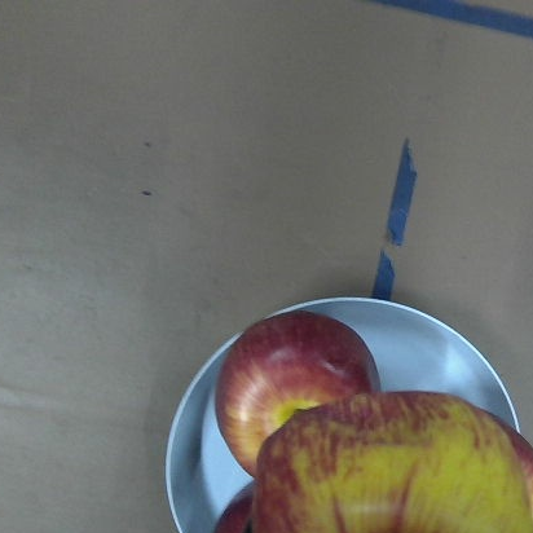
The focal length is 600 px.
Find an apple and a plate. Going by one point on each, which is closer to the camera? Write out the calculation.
Apple: pixel (391, 510), depth ≈ 11.8 cm
Plate: pixel (419, 355), depth ≈ 31.5 cm
Comparison: 11.8 < 31.5
Answer: apple
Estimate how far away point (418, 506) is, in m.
0.12
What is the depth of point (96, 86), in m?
0.29
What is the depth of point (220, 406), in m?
0.26
